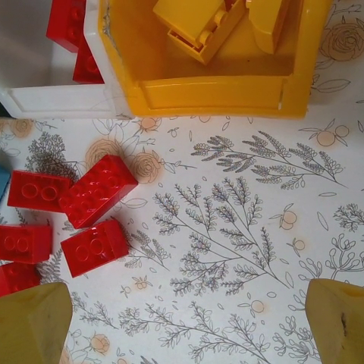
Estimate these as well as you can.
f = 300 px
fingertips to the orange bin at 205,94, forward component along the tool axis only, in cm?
12.8

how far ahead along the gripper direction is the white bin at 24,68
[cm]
20.5

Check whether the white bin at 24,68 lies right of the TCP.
No.

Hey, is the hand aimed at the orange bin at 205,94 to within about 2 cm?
No.

